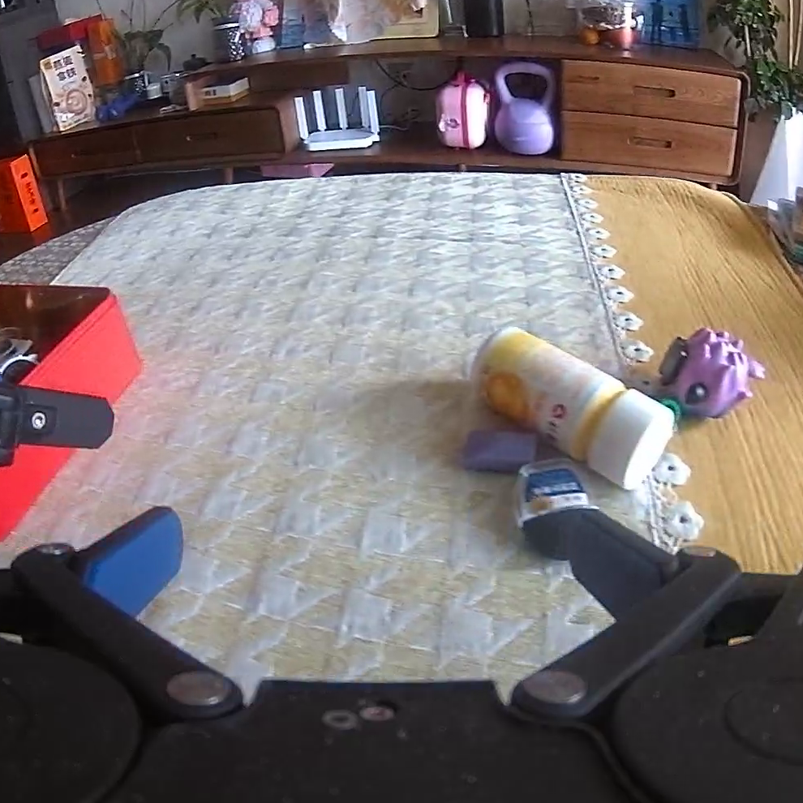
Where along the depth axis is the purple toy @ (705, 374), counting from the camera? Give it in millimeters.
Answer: 295 millimeters
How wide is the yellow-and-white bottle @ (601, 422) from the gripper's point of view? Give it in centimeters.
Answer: 4.3 centimeters
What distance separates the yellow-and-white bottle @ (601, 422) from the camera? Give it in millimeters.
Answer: 272 millimeters
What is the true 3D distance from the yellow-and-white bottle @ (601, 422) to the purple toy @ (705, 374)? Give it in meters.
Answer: 0.079 meters
